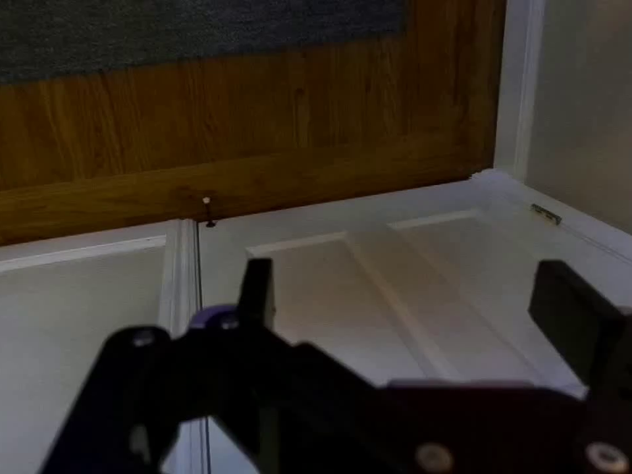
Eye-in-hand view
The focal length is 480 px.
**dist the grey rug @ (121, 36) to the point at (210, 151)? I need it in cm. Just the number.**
32.3

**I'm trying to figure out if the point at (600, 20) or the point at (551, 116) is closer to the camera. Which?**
point at (600, 20)

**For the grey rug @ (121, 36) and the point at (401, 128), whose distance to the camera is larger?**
point at (401, 128)

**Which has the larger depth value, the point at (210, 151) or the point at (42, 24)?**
point at (210, 151)

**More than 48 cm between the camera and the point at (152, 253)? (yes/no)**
yes

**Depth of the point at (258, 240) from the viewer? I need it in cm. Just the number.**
116.9

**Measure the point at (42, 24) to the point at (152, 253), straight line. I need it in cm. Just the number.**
54.5

